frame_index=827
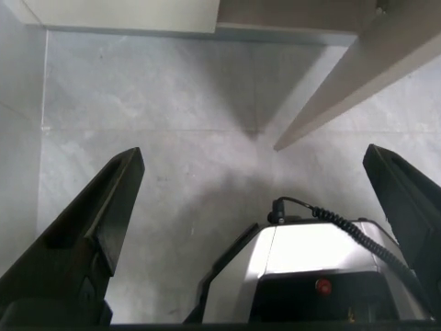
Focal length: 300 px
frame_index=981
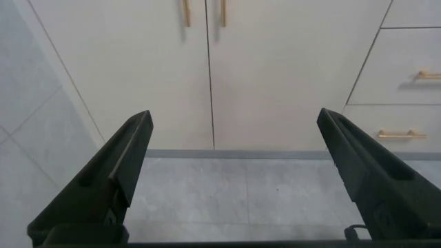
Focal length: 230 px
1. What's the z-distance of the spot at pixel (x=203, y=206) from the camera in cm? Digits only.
79.3
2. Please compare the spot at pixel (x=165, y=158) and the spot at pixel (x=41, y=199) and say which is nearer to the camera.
spot at pixel (x=41, y=199)
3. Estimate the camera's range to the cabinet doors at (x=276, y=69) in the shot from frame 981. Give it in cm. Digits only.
60.8
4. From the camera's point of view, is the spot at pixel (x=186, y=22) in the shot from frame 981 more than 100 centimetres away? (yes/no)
No
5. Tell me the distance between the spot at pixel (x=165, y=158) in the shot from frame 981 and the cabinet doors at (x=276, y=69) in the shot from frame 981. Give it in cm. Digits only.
59.0
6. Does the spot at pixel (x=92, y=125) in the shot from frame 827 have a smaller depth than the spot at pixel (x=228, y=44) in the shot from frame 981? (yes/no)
No
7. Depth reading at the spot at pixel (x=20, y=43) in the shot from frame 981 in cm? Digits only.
53.5
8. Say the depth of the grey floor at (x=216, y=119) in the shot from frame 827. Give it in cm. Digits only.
84.9
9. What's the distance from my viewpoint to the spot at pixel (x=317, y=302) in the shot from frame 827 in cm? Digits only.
56.2
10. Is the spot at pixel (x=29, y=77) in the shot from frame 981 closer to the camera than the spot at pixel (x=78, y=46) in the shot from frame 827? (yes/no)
Yes
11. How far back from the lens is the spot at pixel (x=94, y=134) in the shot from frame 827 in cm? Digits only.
80.7
